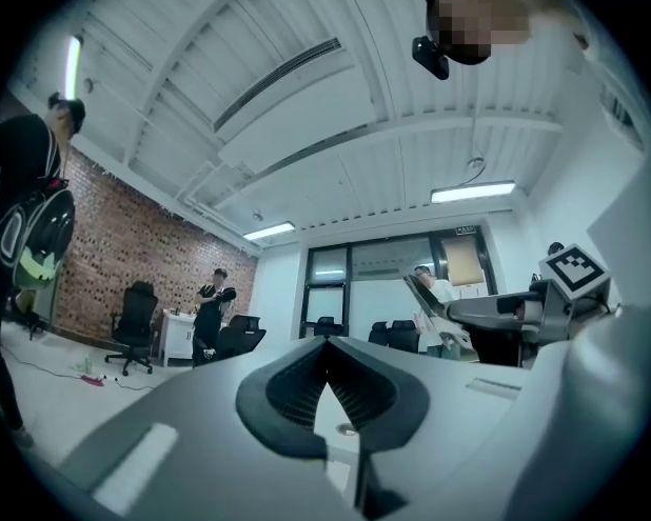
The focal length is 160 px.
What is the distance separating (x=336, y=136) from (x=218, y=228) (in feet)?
9.18

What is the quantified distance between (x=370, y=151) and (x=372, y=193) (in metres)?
0.71

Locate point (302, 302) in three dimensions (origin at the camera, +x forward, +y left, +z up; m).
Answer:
(3.110, 0.454, -0.849)

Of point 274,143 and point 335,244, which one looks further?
point 335,244

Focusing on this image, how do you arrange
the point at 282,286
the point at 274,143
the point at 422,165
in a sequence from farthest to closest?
the point at 282,286 > the point at 422,165 > the point at 274,143

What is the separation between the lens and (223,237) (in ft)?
9.77

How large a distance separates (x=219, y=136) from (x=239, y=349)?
6.922 feet

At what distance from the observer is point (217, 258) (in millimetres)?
2880

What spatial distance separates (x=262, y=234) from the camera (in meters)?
2.72

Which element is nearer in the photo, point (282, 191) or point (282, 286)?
point (282, 191)

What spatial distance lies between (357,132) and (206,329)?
2781mm

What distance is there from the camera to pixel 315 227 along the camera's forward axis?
3205mm

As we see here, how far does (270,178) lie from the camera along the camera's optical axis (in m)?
1.81

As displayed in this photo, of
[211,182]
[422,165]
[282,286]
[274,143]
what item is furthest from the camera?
[282,286]

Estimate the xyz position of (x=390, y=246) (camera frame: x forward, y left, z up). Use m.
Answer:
(2.827, -1.207, 0.253)

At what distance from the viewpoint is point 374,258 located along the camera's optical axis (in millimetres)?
2886

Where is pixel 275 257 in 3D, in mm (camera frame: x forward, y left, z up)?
(3579, 1162, 72)

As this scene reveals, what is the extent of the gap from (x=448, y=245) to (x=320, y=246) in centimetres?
249.5

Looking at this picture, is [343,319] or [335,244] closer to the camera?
[343,319]

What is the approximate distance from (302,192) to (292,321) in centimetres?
223.8

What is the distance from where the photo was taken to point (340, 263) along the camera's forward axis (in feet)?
10.30

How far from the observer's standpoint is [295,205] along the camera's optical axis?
2.60 m

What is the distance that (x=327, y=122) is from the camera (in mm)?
1075
